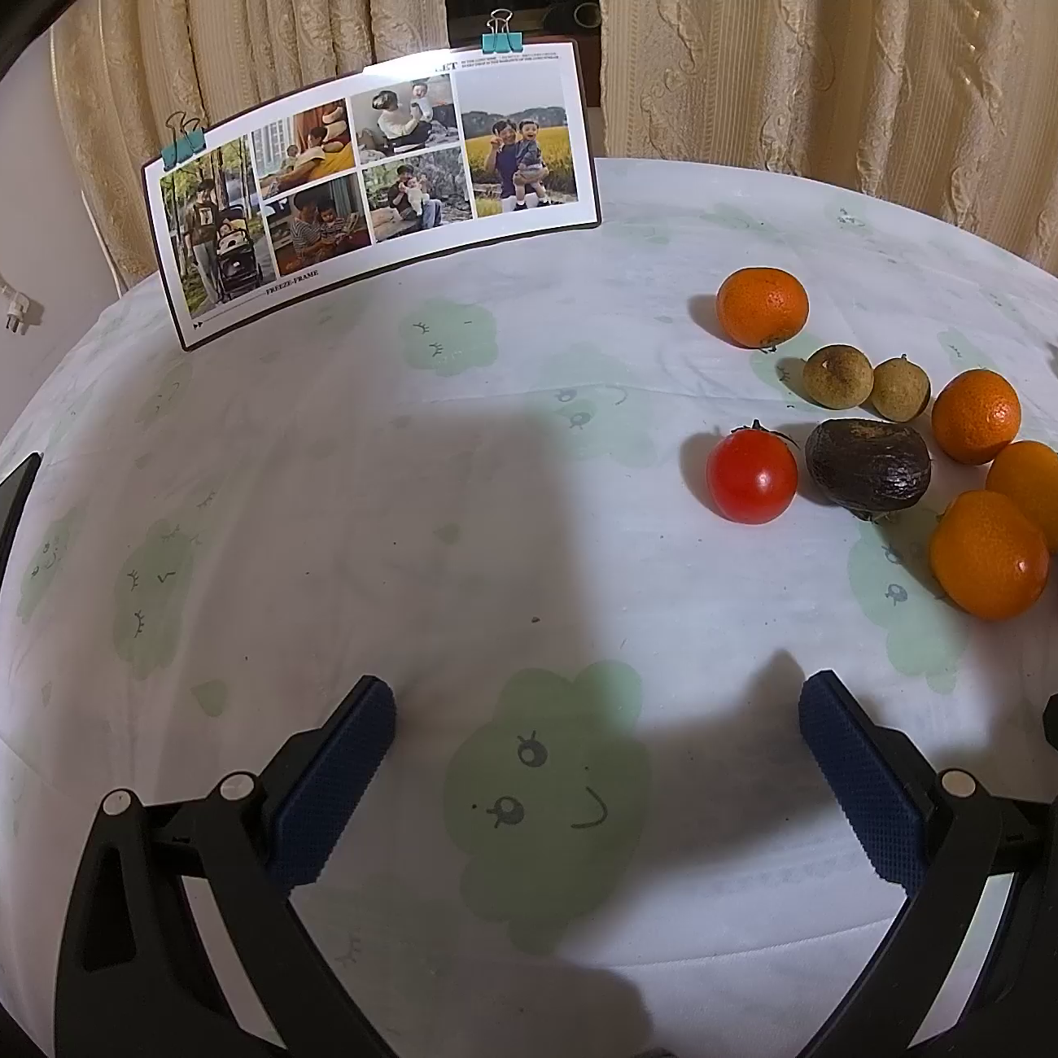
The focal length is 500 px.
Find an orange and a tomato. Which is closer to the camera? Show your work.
Orange: pixel (988, 553), depth ≈ 10.5 cm
Tomato: pixel (753, 472), depth ≈ 13.0 cm
Comparison: 10.5 < 13.0
Closer: orange
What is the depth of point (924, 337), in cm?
21.5
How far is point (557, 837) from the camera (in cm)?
9.3
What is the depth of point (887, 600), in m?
0.13
